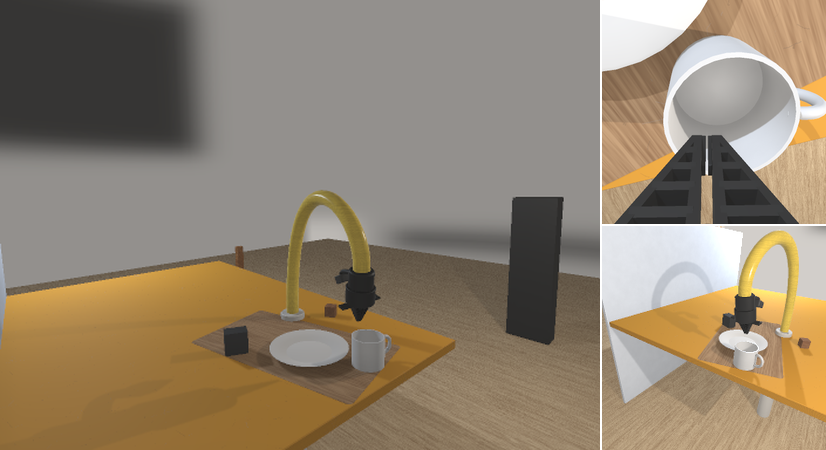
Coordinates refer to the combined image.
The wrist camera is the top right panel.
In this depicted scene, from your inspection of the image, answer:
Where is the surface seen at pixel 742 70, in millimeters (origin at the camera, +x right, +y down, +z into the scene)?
(26, -39, 220)

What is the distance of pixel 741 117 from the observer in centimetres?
24.1

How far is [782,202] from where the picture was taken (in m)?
1.18

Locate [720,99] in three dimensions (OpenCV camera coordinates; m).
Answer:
(0.006, -0.012, 0.230)

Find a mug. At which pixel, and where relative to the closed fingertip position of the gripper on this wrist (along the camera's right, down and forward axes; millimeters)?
(735, 100), offset (25, -24, 124)

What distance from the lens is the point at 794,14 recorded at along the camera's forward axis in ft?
0.68

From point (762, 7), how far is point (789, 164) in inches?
38.89

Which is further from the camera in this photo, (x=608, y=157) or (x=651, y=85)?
(x=608, y=157)

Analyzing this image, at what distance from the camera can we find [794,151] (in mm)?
1057

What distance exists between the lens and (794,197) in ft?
3.86

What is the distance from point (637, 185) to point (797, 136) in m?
0.94

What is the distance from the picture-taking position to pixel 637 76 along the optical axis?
0.22m

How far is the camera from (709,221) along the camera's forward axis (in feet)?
3.89

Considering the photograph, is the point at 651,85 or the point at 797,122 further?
the point at 651,85

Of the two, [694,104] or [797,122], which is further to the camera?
[694,104]

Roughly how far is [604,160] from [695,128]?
108mm

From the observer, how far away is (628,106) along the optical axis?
22.8cm

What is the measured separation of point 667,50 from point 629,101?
61 millimetres
